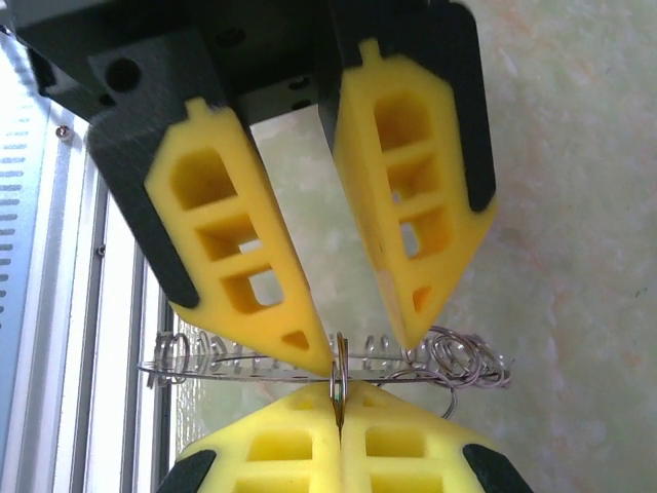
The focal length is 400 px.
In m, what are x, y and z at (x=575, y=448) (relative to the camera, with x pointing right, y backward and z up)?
(0.161, -0.261, -0.133)

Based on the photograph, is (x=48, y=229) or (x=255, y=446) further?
(x=48, y=229)

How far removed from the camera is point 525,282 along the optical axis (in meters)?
0.288

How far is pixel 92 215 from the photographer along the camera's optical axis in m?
0.283

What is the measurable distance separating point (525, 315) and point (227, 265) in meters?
0.261

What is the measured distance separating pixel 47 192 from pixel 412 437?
1.032ft

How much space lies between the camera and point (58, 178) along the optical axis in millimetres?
288

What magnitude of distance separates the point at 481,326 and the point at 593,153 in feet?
0.566

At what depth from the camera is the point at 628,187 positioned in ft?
1.023

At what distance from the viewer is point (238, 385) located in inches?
10.19

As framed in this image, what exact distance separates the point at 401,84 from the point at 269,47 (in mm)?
36

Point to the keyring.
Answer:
(337, 375)

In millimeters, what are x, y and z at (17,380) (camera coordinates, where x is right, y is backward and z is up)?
(-201, -253, -85)

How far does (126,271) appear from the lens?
276 mm

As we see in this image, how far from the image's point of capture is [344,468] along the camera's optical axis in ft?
0.193

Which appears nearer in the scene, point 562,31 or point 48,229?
point 48,229

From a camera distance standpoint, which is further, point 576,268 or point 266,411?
point 576,268

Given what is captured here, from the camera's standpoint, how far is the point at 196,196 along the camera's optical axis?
0.266 feet
